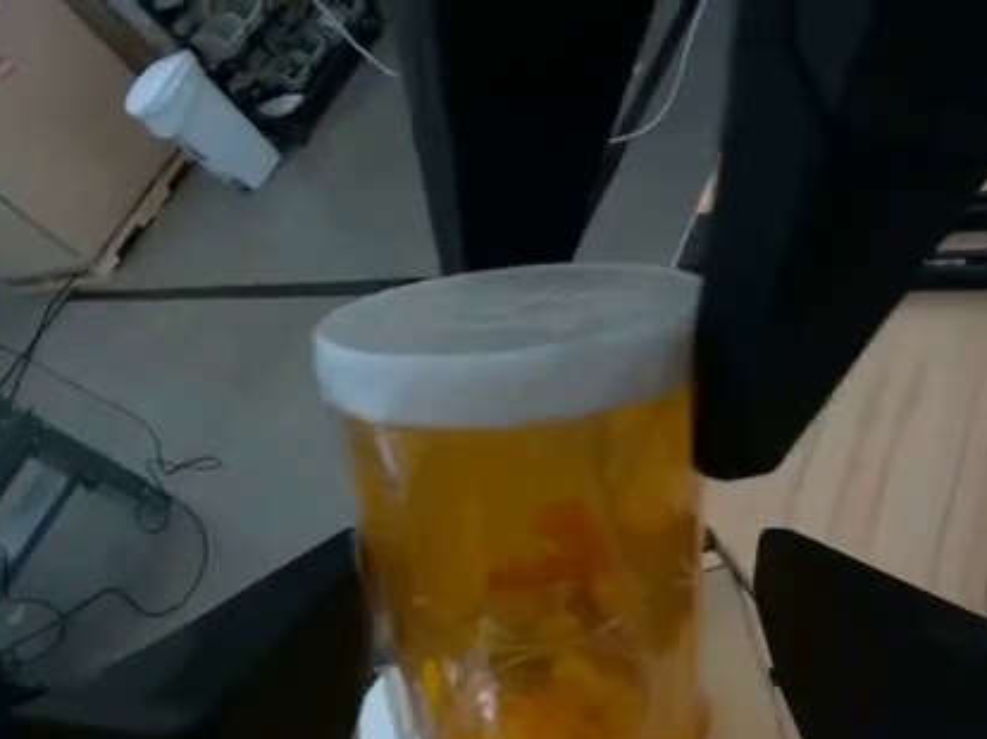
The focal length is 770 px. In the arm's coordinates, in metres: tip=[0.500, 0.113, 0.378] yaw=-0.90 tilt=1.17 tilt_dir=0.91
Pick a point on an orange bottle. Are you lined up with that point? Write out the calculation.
Orange bottle: pixel (532, 597)
Going straight down, the gripper lands at: (584, 570)
Gap right in the image ≈ 0.005 m (as if seen from straight overhead; perspective puts the point's pixel left of the landing spot)
Gap up in the image ≈ -0.021 m
Image right, in the arm's axes = (cos(yaw), sin(yaw)) = (cos(-0.90), sin(-0.90)) = (0.622, -0.783)
Image up, in the arm's axes = (-sin(yaw), cos(yaw)) = (0.783, 0.622)
Move = gap right * image right + gap up * image up = 0.005 * (0.622, -0.783) + (-0.021) * (0.783, 0.622) = (-0.013, -0.017) m
Target = tip + move = (0.500, 0.113) + (-0.013, -0.017) = (0.487, 0.096) m
Distance to move = sqrt((-0.013)^2 + (-0.017)^2) = 0.021 m
Lined up (within 0.02 m)? 0.021 >= 0.02, so no
